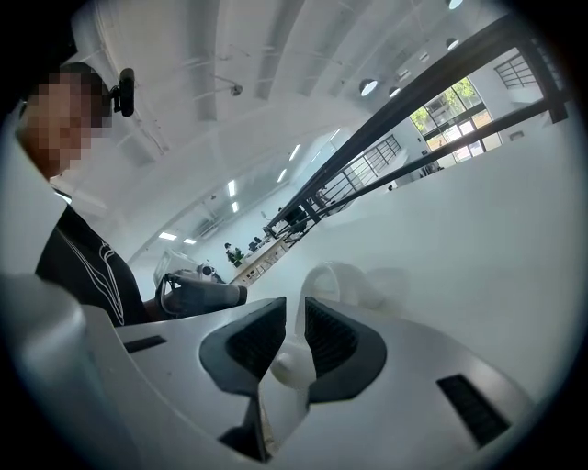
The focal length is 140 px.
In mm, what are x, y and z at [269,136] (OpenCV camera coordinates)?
(-617, -2397, 3041)

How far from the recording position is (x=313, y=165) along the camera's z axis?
18.736ft

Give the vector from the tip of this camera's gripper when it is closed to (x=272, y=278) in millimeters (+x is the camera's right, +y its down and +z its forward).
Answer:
(-88, 148, 475)

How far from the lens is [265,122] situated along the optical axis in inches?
117.05

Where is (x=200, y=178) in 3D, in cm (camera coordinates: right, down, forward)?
(-191.2, -109.9, 242.5)

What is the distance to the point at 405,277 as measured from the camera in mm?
167

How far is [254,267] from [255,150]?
2.673 metres

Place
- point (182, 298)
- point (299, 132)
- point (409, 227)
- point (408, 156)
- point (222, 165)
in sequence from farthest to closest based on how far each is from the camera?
point (408, 156) > point (299, 132) > point (222, 165) > point (409, 227) > point (182, 298)

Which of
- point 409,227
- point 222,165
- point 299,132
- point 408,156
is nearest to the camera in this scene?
point 409,227

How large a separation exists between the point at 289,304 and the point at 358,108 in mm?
7341

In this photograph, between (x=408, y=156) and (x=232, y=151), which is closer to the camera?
(x=232, y=151)

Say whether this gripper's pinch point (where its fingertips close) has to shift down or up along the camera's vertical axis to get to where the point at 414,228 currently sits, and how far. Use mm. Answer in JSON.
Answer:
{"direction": "up", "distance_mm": 62}

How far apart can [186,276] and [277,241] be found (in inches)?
69.55

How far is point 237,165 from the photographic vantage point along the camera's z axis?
275.8 centimetres

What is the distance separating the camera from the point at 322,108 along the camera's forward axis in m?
3.671

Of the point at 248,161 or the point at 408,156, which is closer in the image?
the point at 248,161

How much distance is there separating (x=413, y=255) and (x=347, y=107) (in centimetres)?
659.4

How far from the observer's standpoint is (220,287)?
167 millimetres

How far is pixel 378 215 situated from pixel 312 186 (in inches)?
25.17

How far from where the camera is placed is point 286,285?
17.10 inches

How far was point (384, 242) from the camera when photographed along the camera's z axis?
0.275 metres

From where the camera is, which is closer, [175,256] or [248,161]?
[175,256]

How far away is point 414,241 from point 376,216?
0.737 feet

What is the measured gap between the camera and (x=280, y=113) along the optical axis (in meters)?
3.117

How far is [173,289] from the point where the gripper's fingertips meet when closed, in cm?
20.9

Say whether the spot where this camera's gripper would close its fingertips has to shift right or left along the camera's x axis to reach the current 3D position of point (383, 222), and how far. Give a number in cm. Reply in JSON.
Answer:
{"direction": "right", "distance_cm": 25.5}

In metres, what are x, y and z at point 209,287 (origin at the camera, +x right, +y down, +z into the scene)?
(-0.116, 0.077, 0.167)
